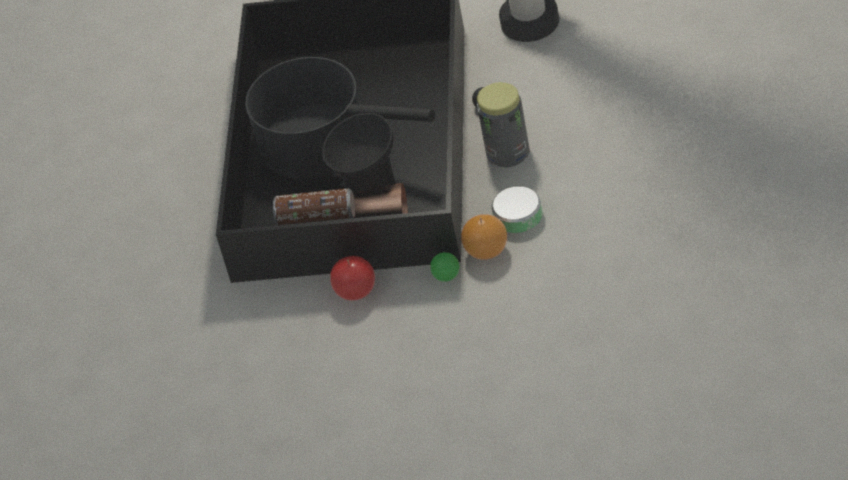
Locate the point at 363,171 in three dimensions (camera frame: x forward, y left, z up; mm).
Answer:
(3961, 103, 117)

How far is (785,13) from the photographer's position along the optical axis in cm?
425.9

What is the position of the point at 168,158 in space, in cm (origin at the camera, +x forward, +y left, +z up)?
(424.6, 46.6, 14.9)

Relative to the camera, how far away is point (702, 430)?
3.62 metres

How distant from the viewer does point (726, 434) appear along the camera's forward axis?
3.60 meters

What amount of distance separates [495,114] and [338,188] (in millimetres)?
324

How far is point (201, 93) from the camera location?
4.36 m

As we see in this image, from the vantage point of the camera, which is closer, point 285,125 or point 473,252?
point 473,252

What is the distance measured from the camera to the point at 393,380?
3.79 metres

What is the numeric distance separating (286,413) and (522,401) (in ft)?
1.26

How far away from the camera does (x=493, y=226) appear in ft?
12.80

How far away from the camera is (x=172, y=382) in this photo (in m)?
3.86

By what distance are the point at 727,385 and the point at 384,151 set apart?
2.379 ft

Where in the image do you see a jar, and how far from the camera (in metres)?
(503,124), 4.011 metres

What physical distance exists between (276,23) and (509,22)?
437 mm

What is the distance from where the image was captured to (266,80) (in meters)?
4.20

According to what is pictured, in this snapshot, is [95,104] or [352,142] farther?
[95,104]

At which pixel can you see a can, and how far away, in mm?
[518, 209], 3966 mm
